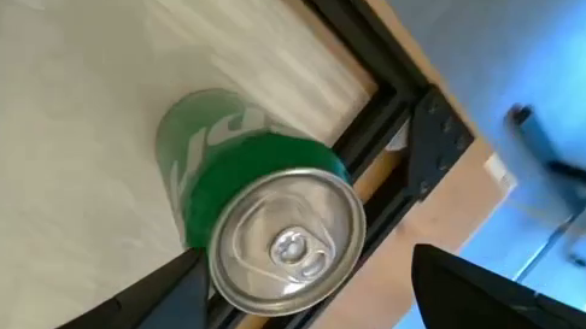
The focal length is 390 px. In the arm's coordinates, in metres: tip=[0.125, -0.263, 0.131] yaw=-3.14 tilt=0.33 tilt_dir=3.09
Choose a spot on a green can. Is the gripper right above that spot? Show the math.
Green can: at (251, 216)
Going straight down, the gripper lands at: (284, 233)
Offset right in the image ≈ -0.011 m
Offset up in the image ≈ 0.007 m
Image right, in the arm's axes = (cos(yaw), sin(yaw)) = (cos(-3.14), sin(-3.14)) = (-1.000, -0.002)
Image up, in the arm's axes = (-sin(yaw), cos(yaw)) = (0.002, -1.000)
Move = offset right × image right + offset up × image up = -0.011 × (-1.000, -0.002) + 0.007 × (0.002, -1.000) = (0.011, -0.007) m
Target = tip + move = (0.125, -0.263) + (0.011, -0.007) = (0.136, -0.270) m
Distance to move = √(0.011² + (-0.007)²) = 0.013 m
Lined up (within 0.02 m)? 0.013 < 0.02, so yes
